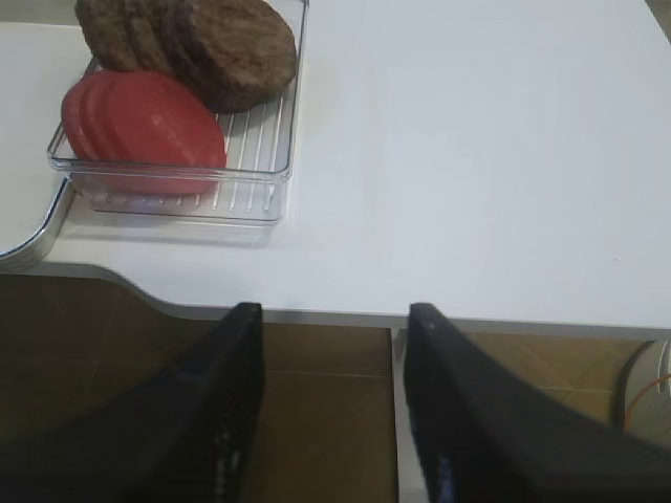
Your fingertips get to the brown patty at [101, 18] if you move the hand 15.0 cm to the left, 7.6 cm up and 25.6 cm forward.
